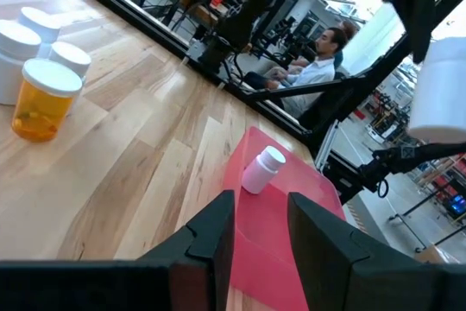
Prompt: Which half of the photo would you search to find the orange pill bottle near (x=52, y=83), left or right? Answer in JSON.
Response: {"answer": "left"}

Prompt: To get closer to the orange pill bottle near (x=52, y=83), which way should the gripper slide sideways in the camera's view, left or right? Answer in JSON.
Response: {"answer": "left"}

